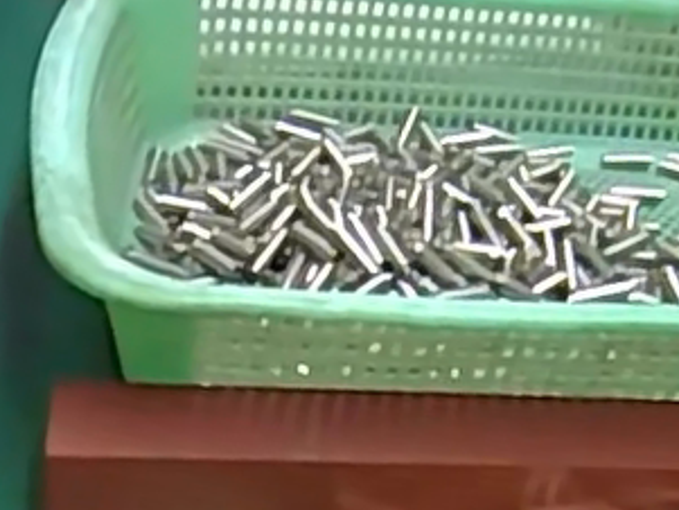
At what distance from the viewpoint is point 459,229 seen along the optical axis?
43.0 centimetres

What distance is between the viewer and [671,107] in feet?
1.732

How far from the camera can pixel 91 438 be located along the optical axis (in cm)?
32.3

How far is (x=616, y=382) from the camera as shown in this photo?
35.7cm

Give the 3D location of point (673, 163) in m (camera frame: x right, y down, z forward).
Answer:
(0.140, -0.038, 0.523)

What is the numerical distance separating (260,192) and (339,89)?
9.1 centimetres

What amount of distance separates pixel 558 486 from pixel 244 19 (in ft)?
0.738

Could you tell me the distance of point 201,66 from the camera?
495mm

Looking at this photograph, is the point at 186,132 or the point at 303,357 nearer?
the point at 303,357

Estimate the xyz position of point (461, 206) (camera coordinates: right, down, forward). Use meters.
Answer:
(0.043, -0.017, 0.442)

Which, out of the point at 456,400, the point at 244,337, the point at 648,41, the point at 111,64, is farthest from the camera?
the point at 648,41

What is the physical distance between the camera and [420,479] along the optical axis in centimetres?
36.1

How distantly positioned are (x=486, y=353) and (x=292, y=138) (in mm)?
177

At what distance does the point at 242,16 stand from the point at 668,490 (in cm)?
24.2

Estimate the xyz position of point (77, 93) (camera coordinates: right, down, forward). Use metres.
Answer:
(-0.078, -0.048, 0.378)

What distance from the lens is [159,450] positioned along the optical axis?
0.325 metres

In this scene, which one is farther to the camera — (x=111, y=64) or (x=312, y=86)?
(x=312, y=86)

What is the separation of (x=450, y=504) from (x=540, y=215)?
13.3cm

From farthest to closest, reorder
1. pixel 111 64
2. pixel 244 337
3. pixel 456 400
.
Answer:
pixel 111 64 → pixel 244 337 → pixel 456 400

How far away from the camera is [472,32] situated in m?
0.508

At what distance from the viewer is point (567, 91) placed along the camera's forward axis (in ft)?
1.719

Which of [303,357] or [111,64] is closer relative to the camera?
[303,357]

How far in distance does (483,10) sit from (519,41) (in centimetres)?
2.3
